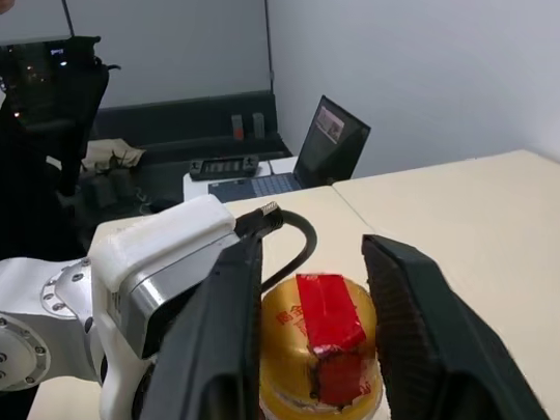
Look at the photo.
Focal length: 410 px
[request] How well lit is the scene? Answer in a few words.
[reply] Bright tabletop, darker background on the left
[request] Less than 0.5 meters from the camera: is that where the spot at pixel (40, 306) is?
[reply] Yes
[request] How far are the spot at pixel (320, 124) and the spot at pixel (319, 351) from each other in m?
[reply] 0.951 meters
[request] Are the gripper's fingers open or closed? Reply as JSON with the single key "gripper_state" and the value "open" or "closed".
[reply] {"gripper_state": "open"}
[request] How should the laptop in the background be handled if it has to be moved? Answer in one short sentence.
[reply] Support it from underneath by its base rather than pulling on the screen.
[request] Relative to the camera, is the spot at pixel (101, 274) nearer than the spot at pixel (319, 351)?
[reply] No
